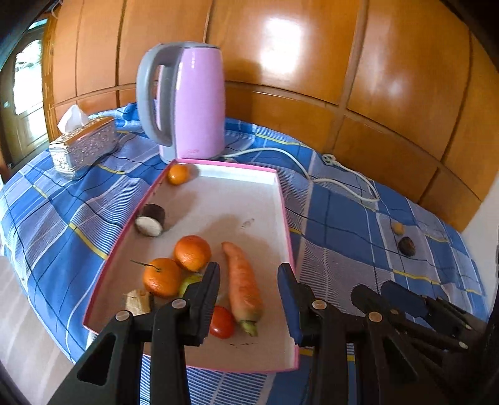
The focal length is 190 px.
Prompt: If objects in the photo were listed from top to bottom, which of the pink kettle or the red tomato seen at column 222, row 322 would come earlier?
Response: the pink kettle

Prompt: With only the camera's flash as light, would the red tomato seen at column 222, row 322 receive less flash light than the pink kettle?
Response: no

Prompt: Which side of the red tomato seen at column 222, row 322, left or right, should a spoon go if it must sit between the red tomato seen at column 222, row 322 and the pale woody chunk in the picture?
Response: left

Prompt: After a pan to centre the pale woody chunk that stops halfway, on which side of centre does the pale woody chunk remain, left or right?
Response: left

